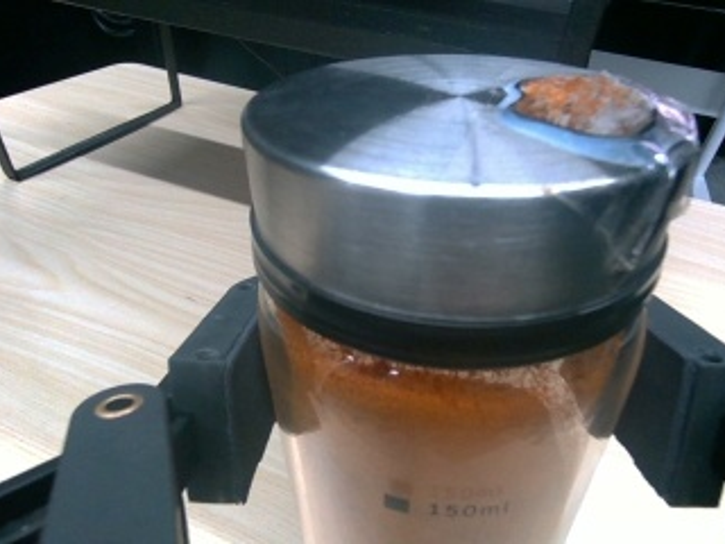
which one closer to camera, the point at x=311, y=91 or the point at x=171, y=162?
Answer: the point at x=311, y=91
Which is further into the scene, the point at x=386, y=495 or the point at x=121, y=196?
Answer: the point at x=121, y=196
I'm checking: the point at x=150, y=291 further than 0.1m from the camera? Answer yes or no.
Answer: yes
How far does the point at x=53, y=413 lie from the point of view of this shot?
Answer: 0.227m
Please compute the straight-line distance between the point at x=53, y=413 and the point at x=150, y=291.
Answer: 0.087m
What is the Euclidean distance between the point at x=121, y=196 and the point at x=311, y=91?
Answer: 0.349m
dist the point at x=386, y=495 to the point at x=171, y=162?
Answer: 0.408m
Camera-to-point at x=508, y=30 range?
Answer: 0.177m
